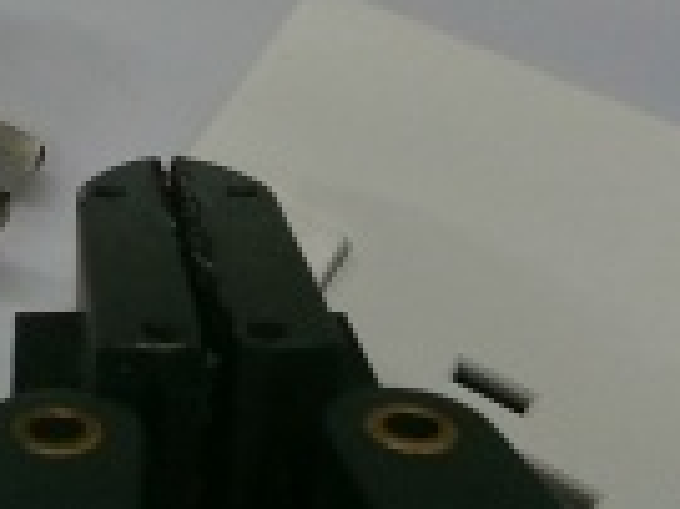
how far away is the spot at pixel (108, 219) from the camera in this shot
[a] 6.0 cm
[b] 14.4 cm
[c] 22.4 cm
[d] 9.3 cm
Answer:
d
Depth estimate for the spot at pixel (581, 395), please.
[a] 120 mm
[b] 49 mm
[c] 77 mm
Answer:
a
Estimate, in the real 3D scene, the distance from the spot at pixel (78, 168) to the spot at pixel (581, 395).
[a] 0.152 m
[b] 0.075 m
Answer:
b
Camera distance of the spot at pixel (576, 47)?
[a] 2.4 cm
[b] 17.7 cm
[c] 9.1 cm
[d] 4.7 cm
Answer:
b
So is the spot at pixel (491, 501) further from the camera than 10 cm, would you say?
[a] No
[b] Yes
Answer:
a
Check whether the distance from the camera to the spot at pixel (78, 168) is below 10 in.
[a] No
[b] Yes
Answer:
b
